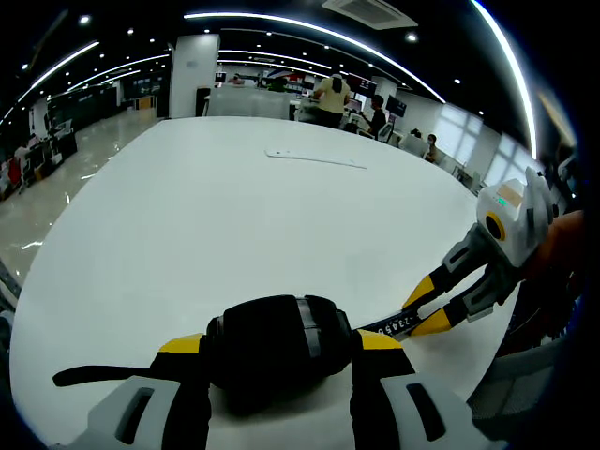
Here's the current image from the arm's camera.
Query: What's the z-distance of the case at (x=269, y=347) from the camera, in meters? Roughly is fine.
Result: 0.07 m
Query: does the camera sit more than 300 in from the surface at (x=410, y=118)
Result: no
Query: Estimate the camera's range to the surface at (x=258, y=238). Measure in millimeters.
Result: 235 mm
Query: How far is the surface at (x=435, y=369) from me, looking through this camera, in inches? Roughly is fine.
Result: 5 in
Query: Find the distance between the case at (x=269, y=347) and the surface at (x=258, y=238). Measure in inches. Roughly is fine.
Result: 7 in
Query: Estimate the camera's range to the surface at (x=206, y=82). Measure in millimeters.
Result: 3541 mm
